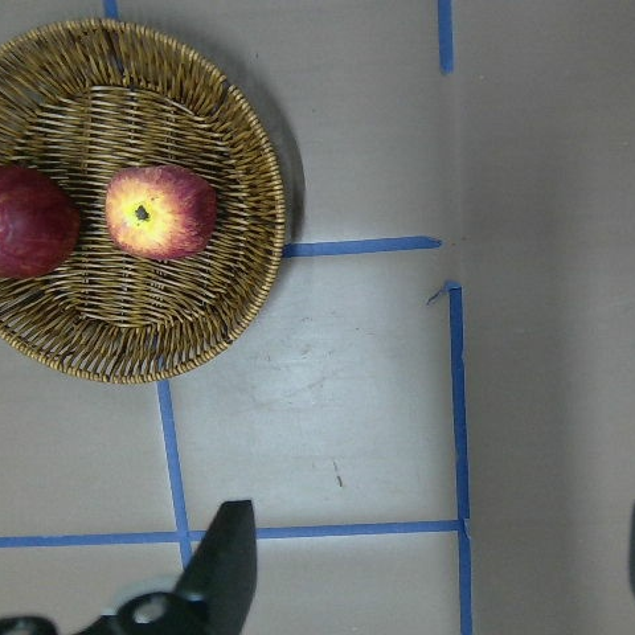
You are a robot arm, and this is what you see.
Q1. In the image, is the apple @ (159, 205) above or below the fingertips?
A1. above

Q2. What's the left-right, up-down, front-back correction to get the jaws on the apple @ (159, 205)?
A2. left by 0.163 m / up by 0.059 m / forward by 0.252 m

